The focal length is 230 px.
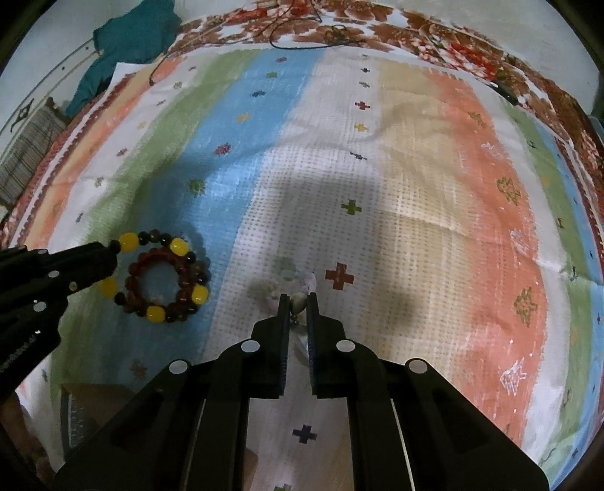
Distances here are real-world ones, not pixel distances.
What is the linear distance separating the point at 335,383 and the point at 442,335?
0.120m

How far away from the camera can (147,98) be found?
312mm

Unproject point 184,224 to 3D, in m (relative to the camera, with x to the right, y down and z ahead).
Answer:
(-0.106, -0.021, 0.191)

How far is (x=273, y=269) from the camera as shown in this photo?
168 millimetres

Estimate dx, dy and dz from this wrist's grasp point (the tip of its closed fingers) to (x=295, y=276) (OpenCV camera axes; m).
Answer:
(-0.005, -0.016, 0.035)

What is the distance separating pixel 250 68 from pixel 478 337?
1.562 ft

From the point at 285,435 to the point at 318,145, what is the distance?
247mm

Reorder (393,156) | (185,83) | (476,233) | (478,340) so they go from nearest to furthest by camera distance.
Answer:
1. (478,340)
2. (476,233)
3. (393,156)
4. (185,83)

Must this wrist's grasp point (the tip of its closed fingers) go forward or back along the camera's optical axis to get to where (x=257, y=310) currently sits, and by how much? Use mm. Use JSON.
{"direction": "forward", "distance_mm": 28}

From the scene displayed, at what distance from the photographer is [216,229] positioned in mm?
185

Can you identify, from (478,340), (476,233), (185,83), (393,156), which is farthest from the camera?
(185,83)

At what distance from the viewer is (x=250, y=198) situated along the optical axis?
19.4 cm

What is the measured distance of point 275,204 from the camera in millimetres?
189

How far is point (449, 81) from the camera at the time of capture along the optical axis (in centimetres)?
29.0

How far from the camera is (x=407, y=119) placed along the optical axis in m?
0.231

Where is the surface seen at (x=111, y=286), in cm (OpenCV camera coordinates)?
(-12.2, 2.6, 11.1)

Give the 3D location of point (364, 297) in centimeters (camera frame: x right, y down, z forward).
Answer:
(4.4, 3.5, 15.5)

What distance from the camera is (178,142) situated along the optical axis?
0.240 meters

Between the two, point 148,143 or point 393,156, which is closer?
point 393,156

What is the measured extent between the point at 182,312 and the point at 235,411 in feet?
0.419

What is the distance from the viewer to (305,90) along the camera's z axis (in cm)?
26.5

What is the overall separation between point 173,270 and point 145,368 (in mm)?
90

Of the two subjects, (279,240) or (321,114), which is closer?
(279,240)

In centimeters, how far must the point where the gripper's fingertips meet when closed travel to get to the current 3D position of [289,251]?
5.5

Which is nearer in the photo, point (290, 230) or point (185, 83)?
point (290, 230)

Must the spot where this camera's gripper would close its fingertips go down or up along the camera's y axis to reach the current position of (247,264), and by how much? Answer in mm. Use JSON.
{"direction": "up", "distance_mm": 23}

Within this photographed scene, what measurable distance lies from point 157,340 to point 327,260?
0.497ft
